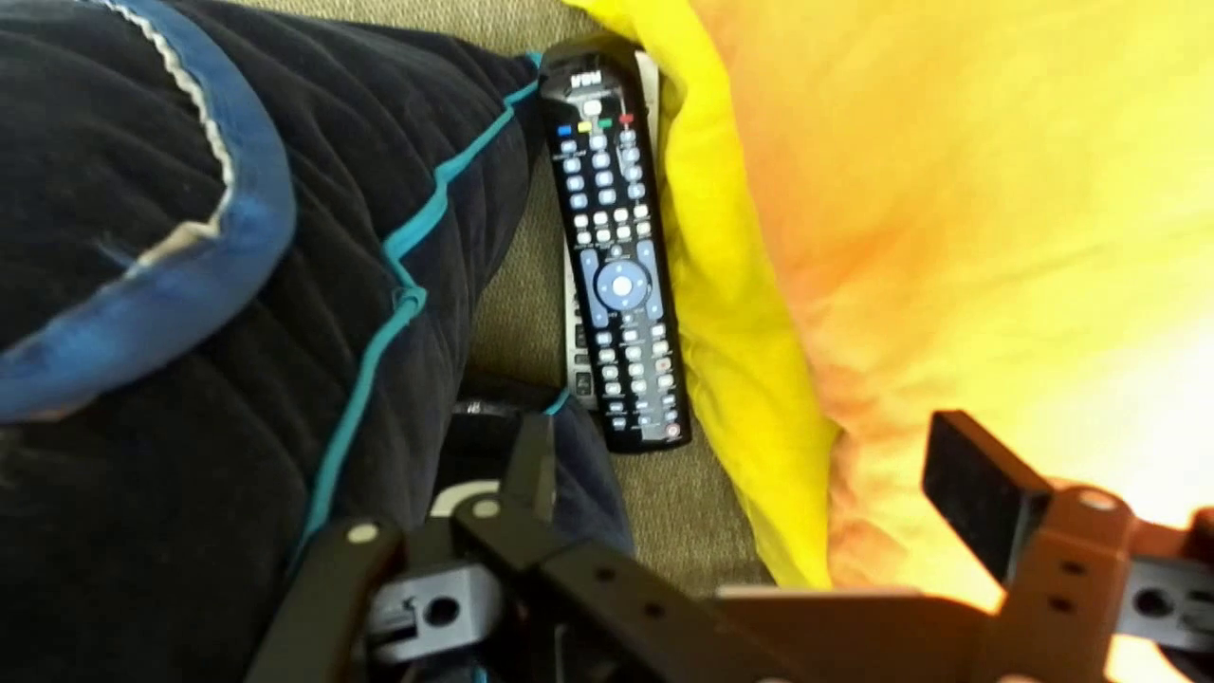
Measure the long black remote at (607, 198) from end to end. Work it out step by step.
Actual span ~ 21.4 cm
Edge pixels: (583, 38), (647, 451)
Span in the image = sqrt((647 - 583)**2 + (451 - 38)**2) = 418 px
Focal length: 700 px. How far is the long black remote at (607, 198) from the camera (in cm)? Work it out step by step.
Distance = focal length * actual span / span in the image = 700 * 21.4 / 418 = 35.8 cm
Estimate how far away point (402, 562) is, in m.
0.109
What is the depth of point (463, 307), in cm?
23.5
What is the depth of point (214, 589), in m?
0.098
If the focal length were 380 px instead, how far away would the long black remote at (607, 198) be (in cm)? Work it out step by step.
Distance = focal length * actual span / span in the image = 380 * 21.4 / 418 = 19.5 cm
